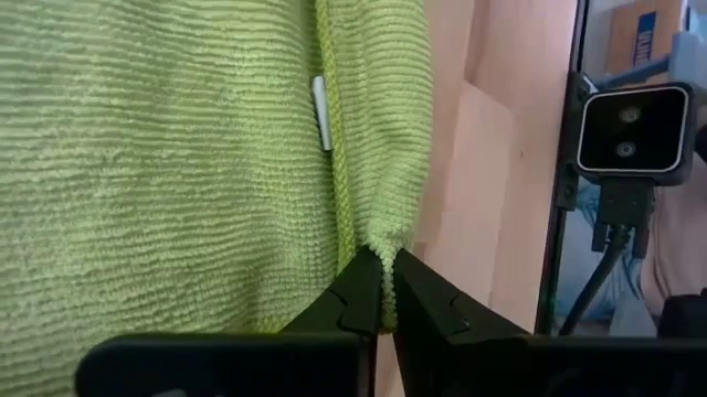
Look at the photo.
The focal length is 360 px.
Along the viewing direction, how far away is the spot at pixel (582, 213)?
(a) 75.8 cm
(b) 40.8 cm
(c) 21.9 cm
(c)

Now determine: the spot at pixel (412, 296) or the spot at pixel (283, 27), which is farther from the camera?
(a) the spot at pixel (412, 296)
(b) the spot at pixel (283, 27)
(b)

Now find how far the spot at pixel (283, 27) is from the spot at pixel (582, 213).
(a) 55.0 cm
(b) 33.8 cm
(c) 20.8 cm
(c)

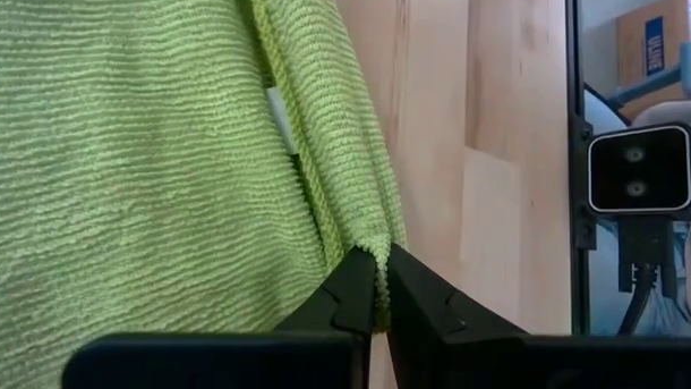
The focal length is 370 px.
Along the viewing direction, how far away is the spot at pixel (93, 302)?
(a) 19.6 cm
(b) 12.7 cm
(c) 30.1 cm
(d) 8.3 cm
(d)

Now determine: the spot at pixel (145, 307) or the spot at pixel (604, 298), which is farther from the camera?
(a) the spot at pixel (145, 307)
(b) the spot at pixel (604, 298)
(b)

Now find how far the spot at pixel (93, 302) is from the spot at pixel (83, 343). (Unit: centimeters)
0.9 cm

